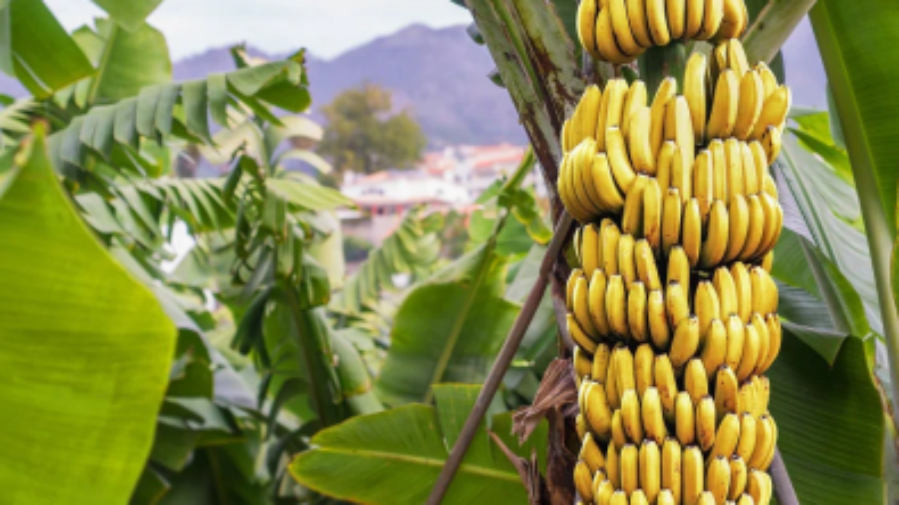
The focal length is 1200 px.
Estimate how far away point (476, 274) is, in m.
4.458
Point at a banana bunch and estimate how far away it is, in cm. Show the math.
Pixel: (681, 160)
Edges: (561, 167), (779, 151)
Span in pixels = sqrt((779 - 561)^2 + (167 - 151)^2) = 219 px
True span: about 37.1 cm
Distance = focal length * true span / span in pixels = 1200 * 37.1 / 219 = 203.3 cm
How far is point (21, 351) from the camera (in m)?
1.853
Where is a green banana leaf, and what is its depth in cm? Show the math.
Pixel: (449, 328)
Edges: (390, 403), (504, 258)
Span in pixels = sqrt((504 - 390)^2 + (403 - 258)^2) = 184 px
True span: about 69.8 cm
Distance = focal length * true span / span in pixels = 1200 * 69.8 / 184 = 455.2 cm
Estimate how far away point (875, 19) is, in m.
2.846
